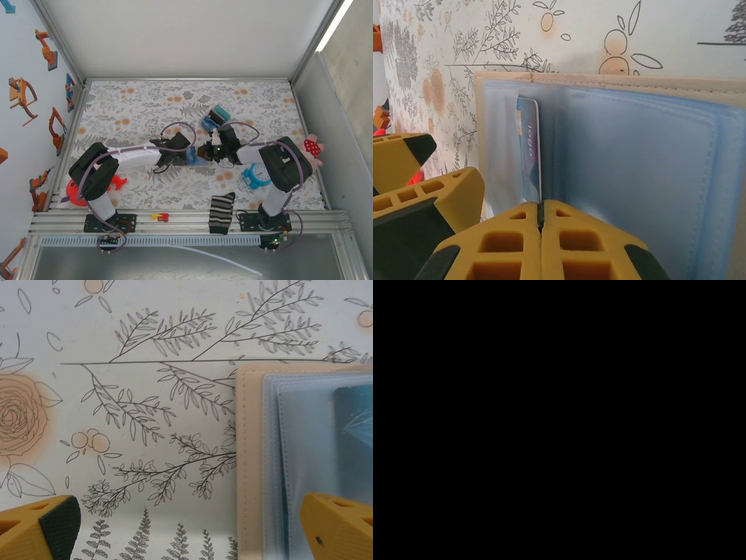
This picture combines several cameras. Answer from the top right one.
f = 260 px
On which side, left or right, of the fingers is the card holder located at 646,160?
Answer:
right
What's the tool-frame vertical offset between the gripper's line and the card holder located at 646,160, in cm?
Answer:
up 2.3
